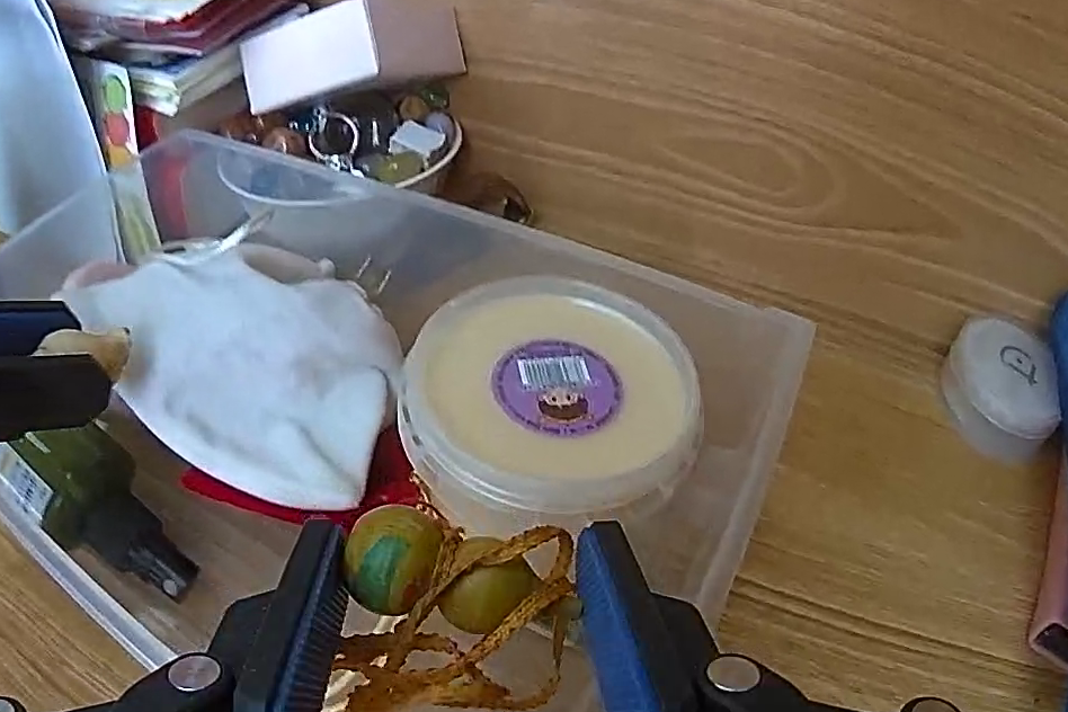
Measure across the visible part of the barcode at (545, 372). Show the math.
True size: about 1.6 cm
Edge pixels: (518, 373), (589, 371)
Apparent size = sqrt((589 - 518)^2 + (373 - 371)^2) = 71 px
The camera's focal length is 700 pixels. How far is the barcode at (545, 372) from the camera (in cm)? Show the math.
Distance from the camera = focal length * true size / apparent size = 700 * 1.6 / 71 = 15.8 cm
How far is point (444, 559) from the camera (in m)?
0.12
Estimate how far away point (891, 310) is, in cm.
28.1
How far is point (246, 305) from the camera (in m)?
0.19
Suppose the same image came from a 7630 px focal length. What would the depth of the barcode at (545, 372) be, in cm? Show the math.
Distance from the camera = focal length * true size / apparent size = 7630 * 1.6 / 71 = 171.9 cm
